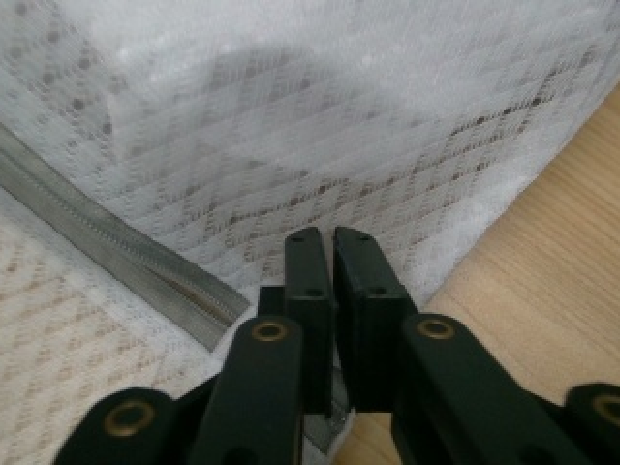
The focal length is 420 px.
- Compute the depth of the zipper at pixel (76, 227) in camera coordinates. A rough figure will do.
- Somewhere near 0.10 m.
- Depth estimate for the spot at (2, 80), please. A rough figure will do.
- I'd estimate 0.12 m.
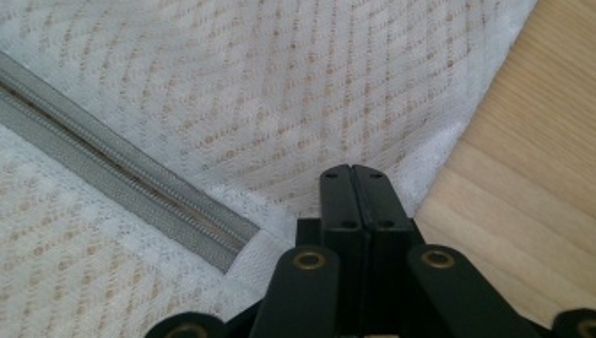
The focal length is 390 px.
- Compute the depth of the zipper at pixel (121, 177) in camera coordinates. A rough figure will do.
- Somewhere near 0.12 m.
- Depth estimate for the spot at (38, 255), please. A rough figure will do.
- I'd estimate 0.11 m.
